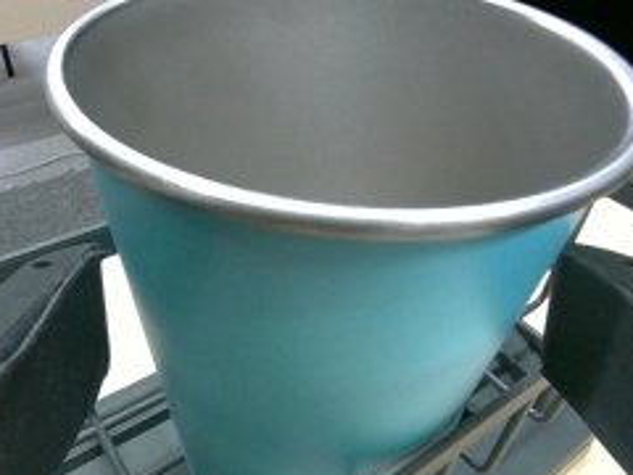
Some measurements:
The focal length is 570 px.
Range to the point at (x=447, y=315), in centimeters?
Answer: 7.0
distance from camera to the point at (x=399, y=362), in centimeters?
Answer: 7.6
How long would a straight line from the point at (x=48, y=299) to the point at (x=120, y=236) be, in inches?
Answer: 0.5
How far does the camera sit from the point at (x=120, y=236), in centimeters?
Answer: 7.9
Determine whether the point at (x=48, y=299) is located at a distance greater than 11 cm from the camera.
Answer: nope
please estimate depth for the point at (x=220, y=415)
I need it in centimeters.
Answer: 9.2
